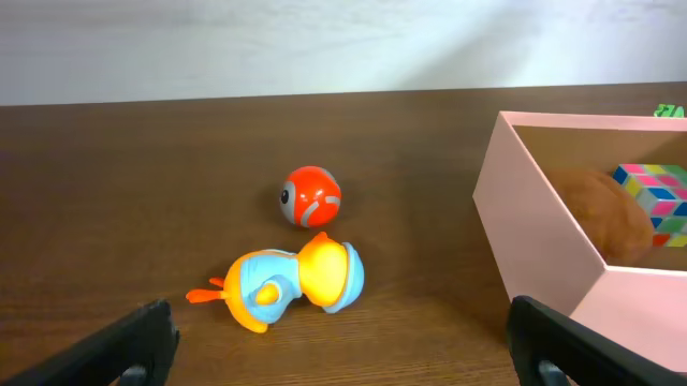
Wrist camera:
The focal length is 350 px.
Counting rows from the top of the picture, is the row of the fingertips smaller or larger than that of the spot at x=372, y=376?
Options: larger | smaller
smaller
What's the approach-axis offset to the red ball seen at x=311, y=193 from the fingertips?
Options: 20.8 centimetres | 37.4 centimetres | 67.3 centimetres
20.8 centimetres
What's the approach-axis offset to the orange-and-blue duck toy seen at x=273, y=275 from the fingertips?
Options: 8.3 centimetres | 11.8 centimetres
11.8 centimetres
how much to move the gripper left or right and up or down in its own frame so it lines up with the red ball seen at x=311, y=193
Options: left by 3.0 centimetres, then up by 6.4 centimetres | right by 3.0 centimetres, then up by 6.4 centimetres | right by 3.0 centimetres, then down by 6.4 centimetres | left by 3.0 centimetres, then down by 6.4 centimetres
left by 3.0 centimetres, then down by 6.4 centimetres
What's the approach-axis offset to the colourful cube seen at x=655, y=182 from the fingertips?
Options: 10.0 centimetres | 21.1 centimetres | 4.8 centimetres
21.1 centimetres
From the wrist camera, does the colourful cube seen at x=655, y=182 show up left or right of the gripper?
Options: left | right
right
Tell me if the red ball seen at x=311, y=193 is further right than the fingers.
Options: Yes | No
No
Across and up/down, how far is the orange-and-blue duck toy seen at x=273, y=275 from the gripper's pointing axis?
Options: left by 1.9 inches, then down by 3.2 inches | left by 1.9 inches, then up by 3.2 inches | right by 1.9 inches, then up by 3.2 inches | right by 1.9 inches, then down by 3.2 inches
left by 1.9 inches, then down by 3.2 inches
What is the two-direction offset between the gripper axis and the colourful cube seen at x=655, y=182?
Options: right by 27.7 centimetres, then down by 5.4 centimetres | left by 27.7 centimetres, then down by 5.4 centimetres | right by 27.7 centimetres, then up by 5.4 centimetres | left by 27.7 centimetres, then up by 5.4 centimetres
right by 27.7 centimetres, then down by 5.4 centimetres
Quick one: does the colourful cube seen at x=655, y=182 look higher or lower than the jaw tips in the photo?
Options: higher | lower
higher
